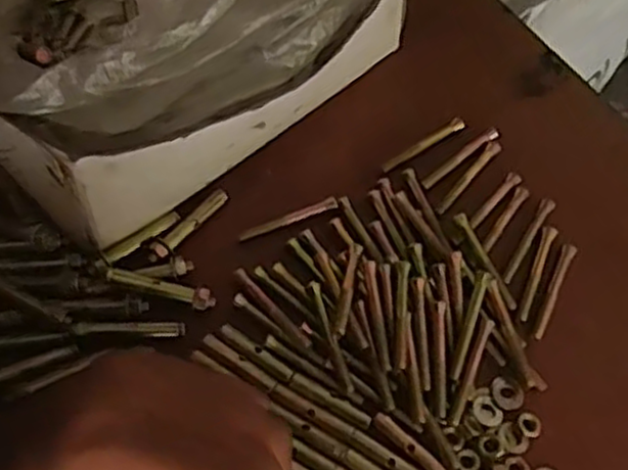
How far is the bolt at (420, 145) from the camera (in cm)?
36.8
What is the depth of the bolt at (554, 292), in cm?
33.9
